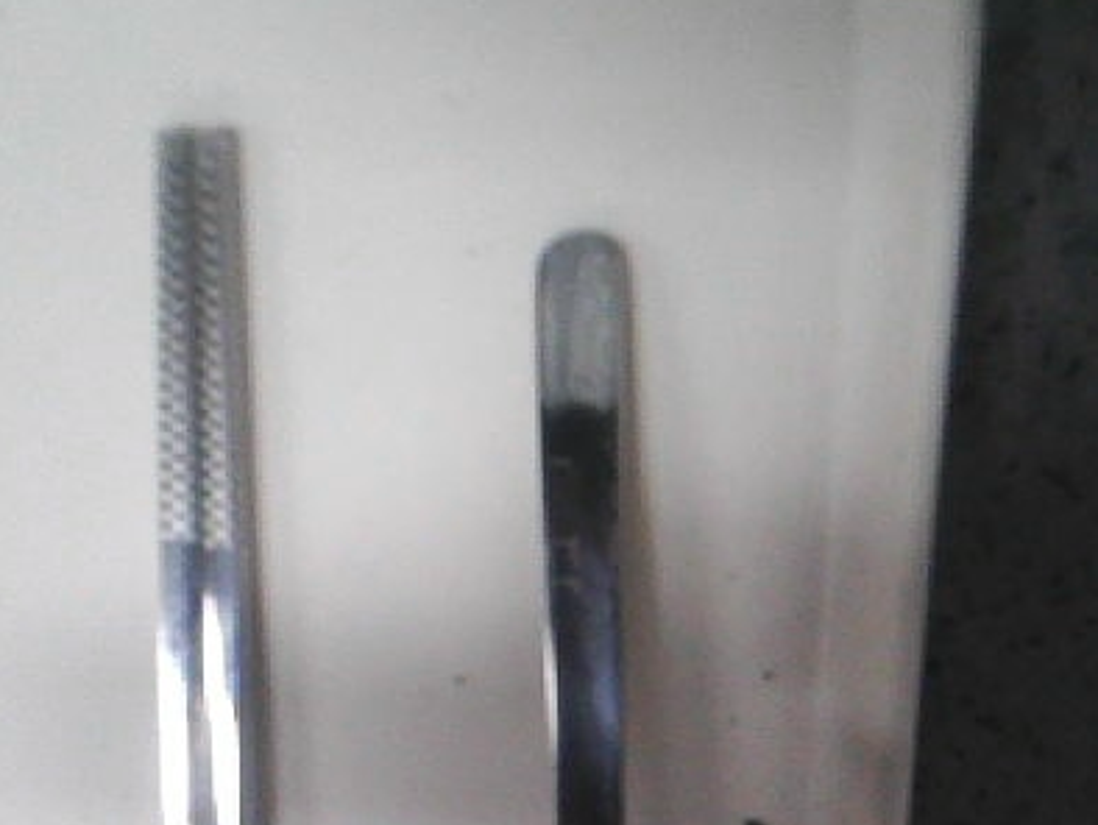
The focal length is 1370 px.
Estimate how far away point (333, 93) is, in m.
0.137
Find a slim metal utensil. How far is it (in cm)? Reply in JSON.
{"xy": [210, 659], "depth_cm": 15.0}
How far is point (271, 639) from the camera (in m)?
0.150
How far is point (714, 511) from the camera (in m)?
0.143
